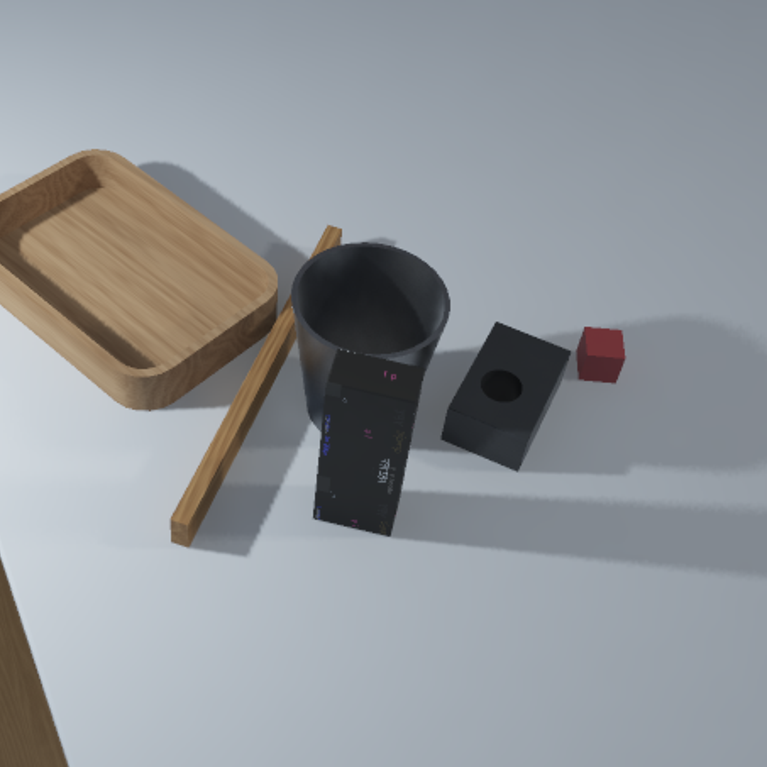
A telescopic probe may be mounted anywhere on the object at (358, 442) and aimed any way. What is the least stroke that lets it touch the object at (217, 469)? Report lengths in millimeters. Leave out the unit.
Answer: 51
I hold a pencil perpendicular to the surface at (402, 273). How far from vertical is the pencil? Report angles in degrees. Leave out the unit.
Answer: 82
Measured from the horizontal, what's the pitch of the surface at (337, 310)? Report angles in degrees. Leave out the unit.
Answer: 82
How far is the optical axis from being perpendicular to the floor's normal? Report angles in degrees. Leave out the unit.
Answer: 50
